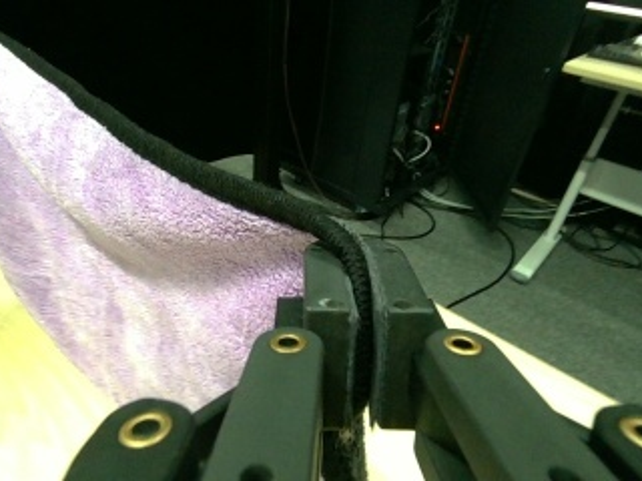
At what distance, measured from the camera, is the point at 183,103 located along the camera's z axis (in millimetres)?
1428

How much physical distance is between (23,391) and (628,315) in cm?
191.9

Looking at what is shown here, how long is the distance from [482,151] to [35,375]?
1.86 meters

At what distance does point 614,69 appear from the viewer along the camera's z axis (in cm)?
124.4

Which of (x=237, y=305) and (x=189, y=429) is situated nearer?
(x=189, y=429)

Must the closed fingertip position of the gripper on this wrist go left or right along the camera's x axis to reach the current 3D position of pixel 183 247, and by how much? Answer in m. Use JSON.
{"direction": "left", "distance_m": 0.049}

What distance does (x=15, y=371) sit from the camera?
34.4 cm

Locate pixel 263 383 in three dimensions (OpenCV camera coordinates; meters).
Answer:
(-0.008, 0.020, 0.059)

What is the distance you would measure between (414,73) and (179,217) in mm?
1846

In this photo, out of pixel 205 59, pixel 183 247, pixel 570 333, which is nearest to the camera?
pixel 183 247

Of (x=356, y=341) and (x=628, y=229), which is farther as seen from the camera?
(x=628, y=229)

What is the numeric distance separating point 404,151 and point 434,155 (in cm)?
27.7

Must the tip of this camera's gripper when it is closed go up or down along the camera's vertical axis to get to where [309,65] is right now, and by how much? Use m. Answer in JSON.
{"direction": "up", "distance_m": 0.665}

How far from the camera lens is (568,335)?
1523 mm

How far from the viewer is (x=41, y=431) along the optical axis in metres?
0.30

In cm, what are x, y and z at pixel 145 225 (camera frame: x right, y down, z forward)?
(-5.8, -0.5, 14.3)

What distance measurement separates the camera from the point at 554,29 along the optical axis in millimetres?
1396

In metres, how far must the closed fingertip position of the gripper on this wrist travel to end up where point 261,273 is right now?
0.03

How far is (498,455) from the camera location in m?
0.05

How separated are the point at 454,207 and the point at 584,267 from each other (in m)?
0.60

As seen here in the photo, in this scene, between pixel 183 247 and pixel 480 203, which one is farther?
pixel 480 203

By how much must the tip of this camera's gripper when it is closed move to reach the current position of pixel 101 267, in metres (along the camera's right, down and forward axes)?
(-0.097, 0.005, 0.066)

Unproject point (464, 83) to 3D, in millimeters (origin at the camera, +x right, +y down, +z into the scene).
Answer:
(666, -733, 2044)

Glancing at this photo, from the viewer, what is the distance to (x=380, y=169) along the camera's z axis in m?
1.77

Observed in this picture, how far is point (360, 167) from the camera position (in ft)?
5.94

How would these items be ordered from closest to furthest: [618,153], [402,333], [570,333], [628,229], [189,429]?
[189,429] → [402,333] → [570,333] → [618,153] → [628,229]

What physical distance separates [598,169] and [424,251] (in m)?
0.77
